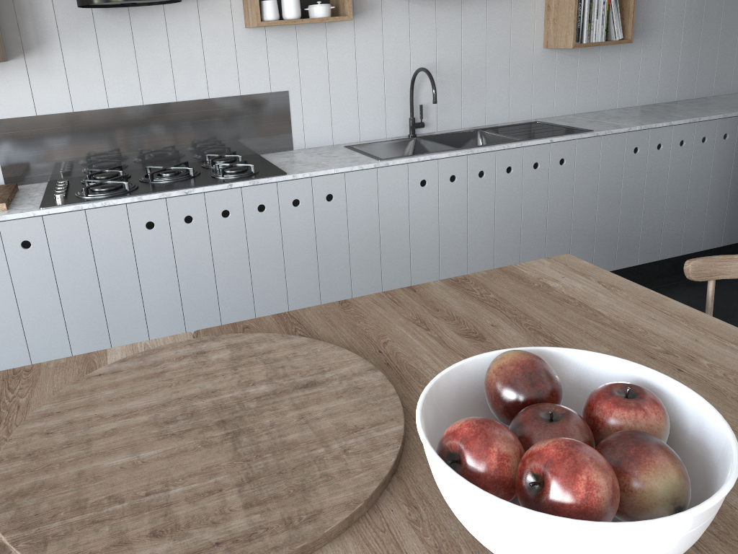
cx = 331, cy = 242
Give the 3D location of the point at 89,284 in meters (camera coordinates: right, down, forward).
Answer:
(-0.97, 0.17, 2.53)

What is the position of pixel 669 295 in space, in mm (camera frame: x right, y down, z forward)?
(1795, 280, 3392)

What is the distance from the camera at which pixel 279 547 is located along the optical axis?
72 cm

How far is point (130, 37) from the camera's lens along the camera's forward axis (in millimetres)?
2853

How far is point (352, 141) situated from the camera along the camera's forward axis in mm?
3352

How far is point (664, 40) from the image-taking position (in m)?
3.85

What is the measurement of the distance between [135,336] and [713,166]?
3132 millimetres

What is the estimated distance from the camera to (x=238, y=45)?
302 cm

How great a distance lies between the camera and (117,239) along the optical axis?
252 cm

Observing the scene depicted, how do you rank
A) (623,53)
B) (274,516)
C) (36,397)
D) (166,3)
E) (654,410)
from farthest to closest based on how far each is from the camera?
(623,53)
(166,3)
(36,397)
(274,516)
(654,410)

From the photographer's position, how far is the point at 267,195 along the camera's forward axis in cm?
268

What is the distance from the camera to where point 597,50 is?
12.2 ft

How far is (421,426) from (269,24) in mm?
2454

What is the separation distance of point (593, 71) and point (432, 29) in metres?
1.09

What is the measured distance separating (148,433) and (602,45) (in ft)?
11.9

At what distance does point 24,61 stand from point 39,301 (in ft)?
3.47

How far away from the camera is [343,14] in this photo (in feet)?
9.74

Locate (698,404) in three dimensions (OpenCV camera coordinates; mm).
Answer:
(396, 175, 689)

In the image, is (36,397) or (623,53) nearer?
(36,397)

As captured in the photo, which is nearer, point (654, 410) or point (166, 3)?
point (654, 410)

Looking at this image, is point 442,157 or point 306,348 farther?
point 442,157

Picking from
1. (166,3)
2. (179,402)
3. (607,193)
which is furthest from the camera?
(607,193)

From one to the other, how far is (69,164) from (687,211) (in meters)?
3.24
